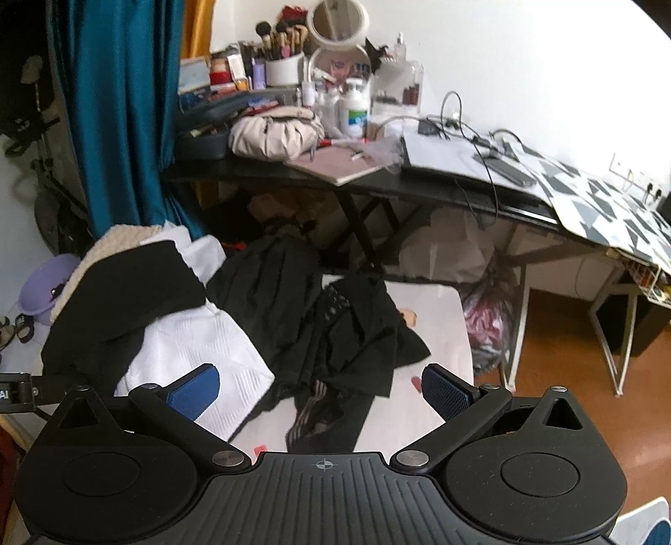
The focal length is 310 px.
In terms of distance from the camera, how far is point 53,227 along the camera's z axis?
4.024 feet

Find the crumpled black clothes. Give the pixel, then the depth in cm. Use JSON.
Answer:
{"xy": [336, 335], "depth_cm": 55.4}

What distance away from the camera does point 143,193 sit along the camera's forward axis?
680 mm

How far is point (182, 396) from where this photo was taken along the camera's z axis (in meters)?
0.097

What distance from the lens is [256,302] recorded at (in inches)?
22.22

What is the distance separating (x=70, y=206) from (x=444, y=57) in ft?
5.632

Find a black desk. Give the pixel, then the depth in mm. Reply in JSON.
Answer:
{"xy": [420, 188], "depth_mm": 614}

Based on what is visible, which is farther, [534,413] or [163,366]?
[163,366]

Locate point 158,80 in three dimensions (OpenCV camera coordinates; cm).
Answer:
(-37.3, -49.8, 54.7)

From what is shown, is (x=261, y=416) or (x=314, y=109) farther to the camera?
(x=314, y=109)

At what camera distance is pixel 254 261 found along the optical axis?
0.641m

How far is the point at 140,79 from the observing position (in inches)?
19.22

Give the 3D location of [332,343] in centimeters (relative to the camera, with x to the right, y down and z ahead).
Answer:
(2.4, 8.5, 53.7)

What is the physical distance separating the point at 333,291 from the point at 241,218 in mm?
522

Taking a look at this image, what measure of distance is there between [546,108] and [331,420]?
1208mm

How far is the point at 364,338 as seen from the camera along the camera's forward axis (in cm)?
54.0

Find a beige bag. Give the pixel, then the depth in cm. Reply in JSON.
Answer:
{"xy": [273, 132], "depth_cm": 63.9}

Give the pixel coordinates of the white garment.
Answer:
[196, 355]

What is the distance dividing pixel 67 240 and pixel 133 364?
1.355 m

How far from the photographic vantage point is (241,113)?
0.706 metres

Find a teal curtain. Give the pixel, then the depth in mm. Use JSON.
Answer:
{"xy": [118, 117], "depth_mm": 501}

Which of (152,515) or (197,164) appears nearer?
(152,515)
